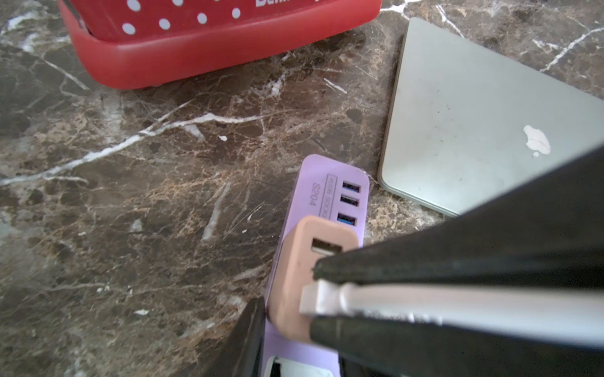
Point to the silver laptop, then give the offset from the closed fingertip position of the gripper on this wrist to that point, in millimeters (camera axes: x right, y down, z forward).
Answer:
(474, 113), offset (174, -120, 115)

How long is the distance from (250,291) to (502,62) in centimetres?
35.3

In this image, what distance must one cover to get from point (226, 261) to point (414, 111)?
0.664ft

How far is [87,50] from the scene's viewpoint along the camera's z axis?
135 millimetres

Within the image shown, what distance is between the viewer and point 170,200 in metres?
0.150

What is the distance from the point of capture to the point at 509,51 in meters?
0.281

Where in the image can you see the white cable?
(458,307)

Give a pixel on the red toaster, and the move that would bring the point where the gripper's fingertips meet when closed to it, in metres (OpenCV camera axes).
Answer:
[195, 43], offset (-0.074, -0.147, 0.055)

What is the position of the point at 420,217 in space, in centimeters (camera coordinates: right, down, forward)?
(10.3, 2.3, 17.9)

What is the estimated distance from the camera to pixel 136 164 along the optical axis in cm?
15.4

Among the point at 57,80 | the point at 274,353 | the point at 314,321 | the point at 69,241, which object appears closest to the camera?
the point at 314,321

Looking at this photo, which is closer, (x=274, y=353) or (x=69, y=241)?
(x=274, y=353)

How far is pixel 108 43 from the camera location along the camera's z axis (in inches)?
5.22

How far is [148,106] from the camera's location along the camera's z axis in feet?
0.557

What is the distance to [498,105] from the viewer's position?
8.68 inches

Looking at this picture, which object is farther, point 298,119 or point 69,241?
point 298,119

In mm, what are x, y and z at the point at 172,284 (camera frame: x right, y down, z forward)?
(-80, 57, 134)

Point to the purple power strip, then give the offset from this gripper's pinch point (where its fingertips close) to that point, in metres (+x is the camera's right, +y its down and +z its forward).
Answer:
(315, 170), offset (0.011, -0.062, 0.046)

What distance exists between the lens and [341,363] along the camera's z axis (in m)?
0.084

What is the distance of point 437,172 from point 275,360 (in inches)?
6.97

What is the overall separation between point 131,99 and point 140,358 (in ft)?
0.560

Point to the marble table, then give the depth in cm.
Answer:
[131, 195], 14.7 cm

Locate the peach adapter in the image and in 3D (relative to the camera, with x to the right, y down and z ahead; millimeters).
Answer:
[294, 261], at (-2, 24, 75)
